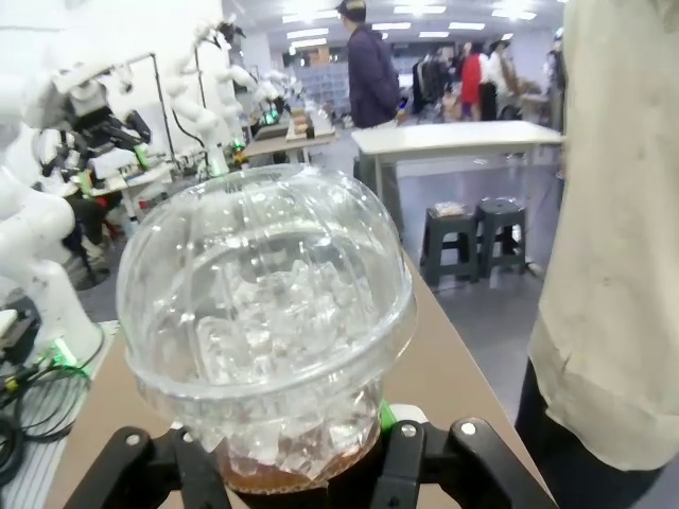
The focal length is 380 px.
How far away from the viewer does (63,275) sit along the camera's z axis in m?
0.743

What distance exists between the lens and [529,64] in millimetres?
4951

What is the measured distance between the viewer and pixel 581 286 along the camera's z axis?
1.349ft

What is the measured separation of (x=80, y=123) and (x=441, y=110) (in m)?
6.429

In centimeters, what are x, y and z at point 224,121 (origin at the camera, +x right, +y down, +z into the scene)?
(-78.6, -97.3, 241.0)

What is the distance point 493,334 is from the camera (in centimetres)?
179.2

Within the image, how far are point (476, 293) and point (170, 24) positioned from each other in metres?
3.646

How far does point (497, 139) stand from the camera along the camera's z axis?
184.2 cm

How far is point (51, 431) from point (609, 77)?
1.081 m

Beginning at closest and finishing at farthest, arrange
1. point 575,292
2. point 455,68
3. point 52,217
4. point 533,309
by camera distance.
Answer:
point 575,292 < point 52,217 < point 533,309 < point 455,68

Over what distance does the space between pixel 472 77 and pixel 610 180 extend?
563.9 cm

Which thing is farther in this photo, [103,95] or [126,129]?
[126,129]

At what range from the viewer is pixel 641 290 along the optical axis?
318 millimetres

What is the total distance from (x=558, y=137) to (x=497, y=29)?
15.283ft

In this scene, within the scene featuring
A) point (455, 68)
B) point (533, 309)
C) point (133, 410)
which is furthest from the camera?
point (455, 68)

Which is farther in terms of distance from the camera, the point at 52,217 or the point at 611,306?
the point at 52,217

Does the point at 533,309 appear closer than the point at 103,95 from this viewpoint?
No

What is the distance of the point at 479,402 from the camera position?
43.1 cm

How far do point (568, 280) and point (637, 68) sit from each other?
28.1 cm

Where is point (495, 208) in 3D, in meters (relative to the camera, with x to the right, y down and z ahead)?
(0.930, -0.337, 2.157)

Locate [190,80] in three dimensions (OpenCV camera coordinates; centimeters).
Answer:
(-97.6, -120.3, 217.7)

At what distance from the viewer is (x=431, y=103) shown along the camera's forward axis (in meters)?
5.936

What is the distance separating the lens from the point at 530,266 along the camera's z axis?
2.222 m
